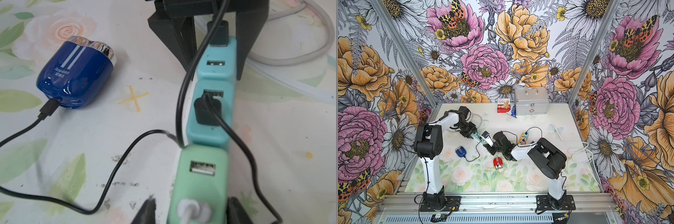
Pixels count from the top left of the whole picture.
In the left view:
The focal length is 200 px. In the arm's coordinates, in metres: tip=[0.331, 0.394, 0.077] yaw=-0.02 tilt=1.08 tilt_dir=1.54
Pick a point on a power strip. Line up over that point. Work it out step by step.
Power strip: at (209, 135)
Where the gripper would land: (192, 206)
Offset right in the image: about 0.009 m
Offset up in the image: about 0.030 m
Image right, in the arm's axes = (cos(yaw), sin(yaw)) = (cos(-0.02), sin(-0.02)) = (1.000, -0.020)
Image up, in the arm's axes = (-sin(yaw), cos(yaw)) = (0.020, 1.000)
Move = offset right * image right + offset up * image up = 0.009 * (1.000, -0.020) + 0.030 * (0.020, 1.000) = (0.010, 0.030) m
New position = tip + move = (0.331, 0.394) + (0.010, 0.030) = (0.341, 0.424) m
Length of the move = sqrt(0.010^2 + 0.030^2) = 0.032 m
Lined up before the move (within 0.02 m)? 0.032 >= 0.02, so no
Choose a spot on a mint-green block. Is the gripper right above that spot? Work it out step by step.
Mint-green block: at (201, 183)
Where the gripper would land: (192, 206)
Offset right in the image: about 0.004 m
Offset up in the image: about 0.007 m
Image right, in the arm's axes = (cos(yaw), sin(yaw)) = (cos(-0.02), sin(-0.02)) = (1.000, -0.020)
Image up, in the arm's axes = (-sin(yaw), cos(yaw)) = (0.020, 1.000)
Move = offset right * image right + offset up * image up = 0.004 * (1.000, -0.020) + 0.007 * (0.020, 1.000) = (0.004, 0.007) m
New position = tip + move = (0.331, 0.394) + (0.004, 0.007) = (0.335, 0.401) m
Length of the move = sqrt(0.004^2 + 0.007^2) = 0.008 m
Lined up (within 0.02 m)? 0.008 < 0.02, so yes
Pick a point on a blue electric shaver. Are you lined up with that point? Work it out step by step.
Blue electric shaver: at (76, 76)
Where the gripper would land: (192, 206)
Offset right in the image: about -0.105 m
Offset up in the image: about 0.102 m
Image right, in the arm's axes = (cos(yaw), sin(yaw)) = (cos(-0.02), sin(-0.02)) = (1.000, -0.020)
Image up, in the arm's axes = (-sin(yaw), cos(yaw)) = (0.020, 1.000)
Move = offset right * image right + offset up * image up = -0.105 * (1.000, -0.020) + 0.102 * (0.020, 1.000) = (-0.103, 0.104) m
New position = tip + move = (0.331, 0.394) + (-0.103, 0.104) = (0.228, 0.498) m
Length of the move = sqrt((-0.103)^2 + 0.104^2) = 0.146 m
Lined up (within 0.02 m)? 0.146 >= 0.02, so no
